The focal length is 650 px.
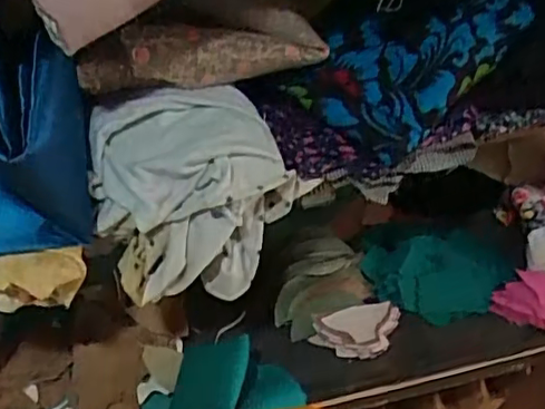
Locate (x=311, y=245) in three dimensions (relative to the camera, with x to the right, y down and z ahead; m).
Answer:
(0.052, 0.055, 0.878)

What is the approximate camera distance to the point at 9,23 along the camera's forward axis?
1.703ft

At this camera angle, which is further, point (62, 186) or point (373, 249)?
point (373, 249)

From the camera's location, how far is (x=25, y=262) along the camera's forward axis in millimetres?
591

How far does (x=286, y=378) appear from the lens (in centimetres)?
77.7

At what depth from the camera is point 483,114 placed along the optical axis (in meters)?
0.702

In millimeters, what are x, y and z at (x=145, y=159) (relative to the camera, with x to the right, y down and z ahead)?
(-117, -41, 601)

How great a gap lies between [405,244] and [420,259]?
0.044 m

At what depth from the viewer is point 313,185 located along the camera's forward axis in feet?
2.216

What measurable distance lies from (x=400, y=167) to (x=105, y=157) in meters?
0.286

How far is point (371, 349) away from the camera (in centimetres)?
78.0

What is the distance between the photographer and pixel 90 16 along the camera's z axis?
19.65 inches

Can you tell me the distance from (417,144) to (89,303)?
1.560 feet

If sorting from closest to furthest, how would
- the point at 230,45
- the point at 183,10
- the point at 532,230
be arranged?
the point at 183,10 < the point at 230,45 < the point at 532,230

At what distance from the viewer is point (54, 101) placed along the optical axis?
0.581m

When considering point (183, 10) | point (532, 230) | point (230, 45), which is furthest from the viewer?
point (532, 230)

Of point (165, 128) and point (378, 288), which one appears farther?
point (378, 288)

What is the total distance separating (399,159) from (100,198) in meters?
0.289

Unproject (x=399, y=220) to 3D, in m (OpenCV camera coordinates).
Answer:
(0.188, 0.023, 0.974)

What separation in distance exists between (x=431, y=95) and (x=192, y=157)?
0.767 ft

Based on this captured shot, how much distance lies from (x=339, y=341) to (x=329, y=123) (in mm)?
280

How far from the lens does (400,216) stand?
0.979 m
